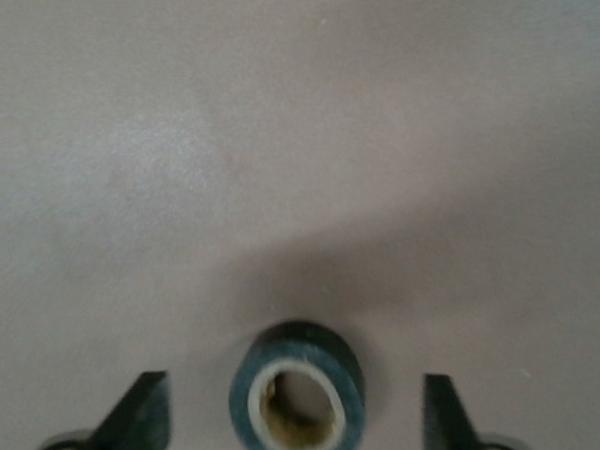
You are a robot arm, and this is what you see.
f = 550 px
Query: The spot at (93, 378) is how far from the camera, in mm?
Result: 222
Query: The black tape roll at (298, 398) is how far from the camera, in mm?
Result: 214
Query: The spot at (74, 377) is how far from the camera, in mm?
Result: 223
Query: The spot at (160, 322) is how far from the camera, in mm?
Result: 214
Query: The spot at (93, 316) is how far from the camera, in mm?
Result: 216
